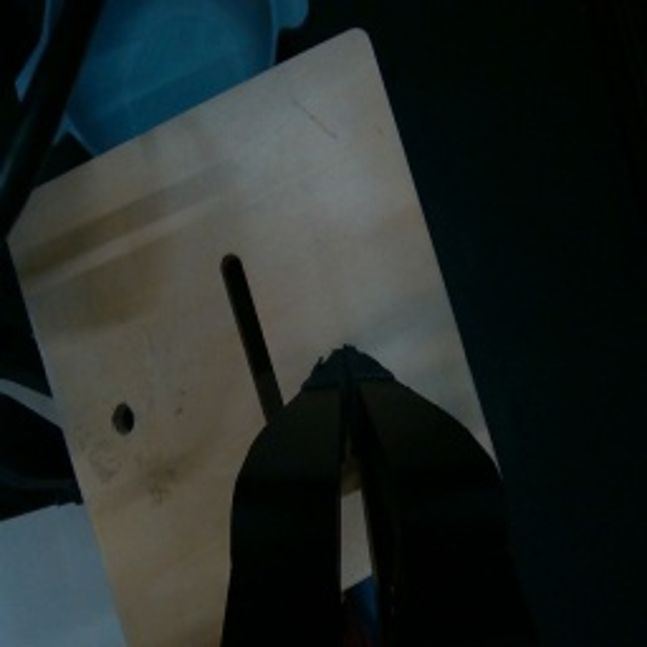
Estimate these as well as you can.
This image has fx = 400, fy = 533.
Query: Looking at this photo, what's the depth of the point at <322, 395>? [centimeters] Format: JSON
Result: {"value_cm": 10.5}
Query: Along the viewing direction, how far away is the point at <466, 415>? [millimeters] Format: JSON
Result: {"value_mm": 143}
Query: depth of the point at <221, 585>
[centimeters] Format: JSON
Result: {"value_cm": 14.3}
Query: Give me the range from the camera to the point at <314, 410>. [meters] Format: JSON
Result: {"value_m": 0.098}
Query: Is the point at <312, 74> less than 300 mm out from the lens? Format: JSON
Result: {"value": true}
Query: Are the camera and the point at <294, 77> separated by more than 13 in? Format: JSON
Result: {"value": false}
